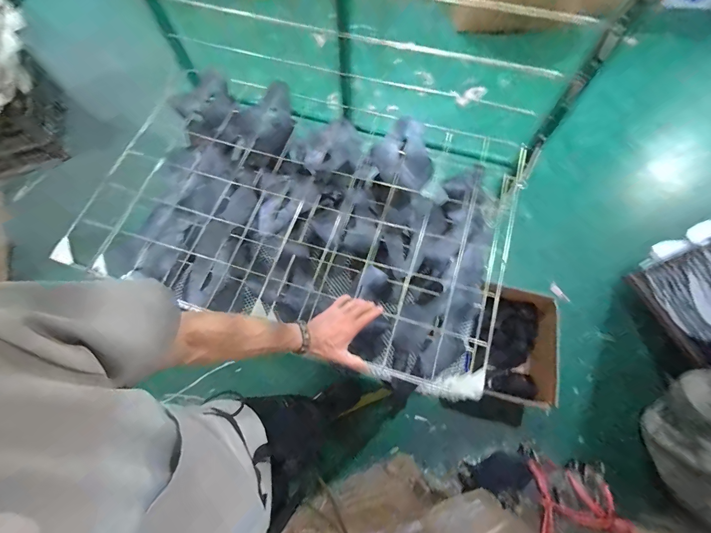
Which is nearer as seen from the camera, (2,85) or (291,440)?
(291,440)

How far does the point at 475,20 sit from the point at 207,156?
182.0cm

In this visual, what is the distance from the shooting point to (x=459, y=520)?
815 millimetres

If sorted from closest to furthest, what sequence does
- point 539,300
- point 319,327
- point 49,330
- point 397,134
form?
point 49,330 → point 319,327 → point 397,134 → point 539,300

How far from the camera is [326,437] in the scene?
1307mm

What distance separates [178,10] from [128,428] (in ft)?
3.295

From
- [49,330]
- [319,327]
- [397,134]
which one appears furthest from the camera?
[397,134]

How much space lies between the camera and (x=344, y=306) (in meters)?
0.663

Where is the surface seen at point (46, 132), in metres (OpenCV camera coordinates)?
(-1.723, -0.746, 1.760)

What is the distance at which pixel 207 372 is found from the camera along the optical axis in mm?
1405

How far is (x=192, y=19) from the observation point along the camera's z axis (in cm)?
82.0

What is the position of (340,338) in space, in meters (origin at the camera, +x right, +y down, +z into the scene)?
(-0.029, 0.142, 0.623)

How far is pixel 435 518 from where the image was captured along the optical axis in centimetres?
87.4

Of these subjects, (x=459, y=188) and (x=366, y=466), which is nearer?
(x=459, y=188)

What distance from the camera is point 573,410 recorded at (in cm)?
146.0

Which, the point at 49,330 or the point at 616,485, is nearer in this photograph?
the point at 49,330

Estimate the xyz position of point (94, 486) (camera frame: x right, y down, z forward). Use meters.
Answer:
(-0.169, 0.143, 0.205)

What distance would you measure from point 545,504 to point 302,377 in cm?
92.6

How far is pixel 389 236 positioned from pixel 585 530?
0.933 m

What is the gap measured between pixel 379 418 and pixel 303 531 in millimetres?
495

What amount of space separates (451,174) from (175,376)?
1.346 meters

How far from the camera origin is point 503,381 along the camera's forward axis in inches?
54.61

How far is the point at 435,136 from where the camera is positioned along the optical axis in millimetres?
843
